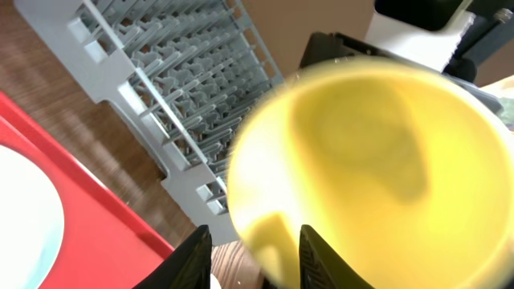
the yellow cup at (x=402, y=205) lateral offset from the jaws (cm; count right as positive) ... 6
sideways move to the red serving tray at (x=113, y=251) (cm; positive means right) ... -18
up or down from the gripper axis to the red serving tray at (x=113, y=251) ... down
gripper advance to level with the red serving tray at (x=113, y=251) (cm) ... 17
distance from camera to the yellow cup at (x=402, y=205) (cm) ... 11
